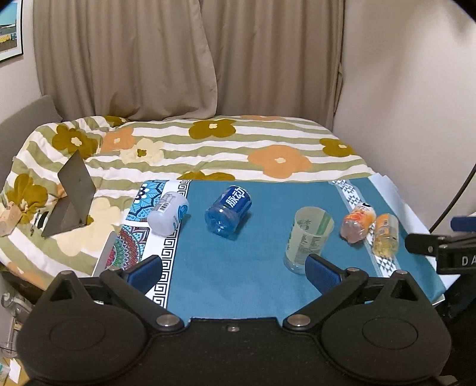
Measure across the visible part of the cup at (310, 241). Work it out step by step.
True span: about 5.5 cm
Edge pixels: (289, 236), (324, 245)
Span in pixels = sqrt((324 - 289)^2 + (245 - 236)^2) = 36 px
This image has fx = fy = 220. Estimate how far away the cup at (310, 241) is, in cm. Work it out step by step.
Distance from the camera = focal length * true span / span in pixels = 220 * 5.5 / 36 = 33.6 cm
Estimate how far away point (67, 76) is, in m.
1.034
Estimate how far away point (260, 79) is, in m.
1.347
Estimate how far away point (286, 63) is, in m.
1.271
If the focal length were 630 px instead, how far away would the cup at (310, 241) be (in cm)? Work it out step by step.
Distance from the camera = focal length * true span / span in pixels = 630 * 5.5 / 36 = 96.2 cm
